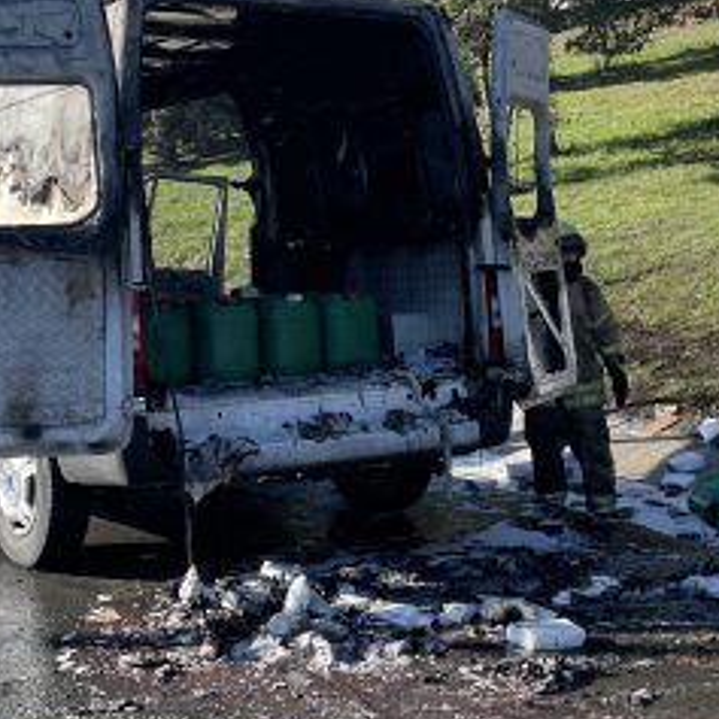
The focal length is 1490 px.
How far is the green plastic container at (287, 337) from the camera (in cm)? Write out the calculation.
Opposite edges: (290, 294), (290, 379)
Physical size: about 34.8 cm
Apparent size = 379 - 294 = 85 px
Depth = focal length * physical size / apparent size = 1490 * 34.8 / 85 = 610.0 cm
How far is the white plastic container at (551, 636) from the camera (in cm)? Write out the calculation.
Opposite edges: (505, 638), (587, 635)
Physical size: about 26.3 cm
Apparent size = sqrt((587 - 505)^2 + (638 - 635)^2) = 82 px
Depth = focal length * physical size / apparent size = 1490 * 26.3 / 82 = 477.9 cm
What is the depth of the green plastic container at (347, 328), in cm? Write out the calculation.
Opposite edges: (350, 294), (350, 371)
Physical size: about 32.7 cm
Apparent size = 371 - 294 = 77 px
Depth = focal length * physical size / apparent size = 1490 * 32.7 / 77 = 632.8 cm
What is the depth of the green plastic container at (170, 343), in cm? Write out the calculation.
Opposite edges: (170, 298), (170, 388)
Physical size: about 35.8 cm
Apparent size = 388 - 298 = 90 px
Depth = focal length * physical size / apparent size = 1490 * 35.8 / 90 = 592.7 cm
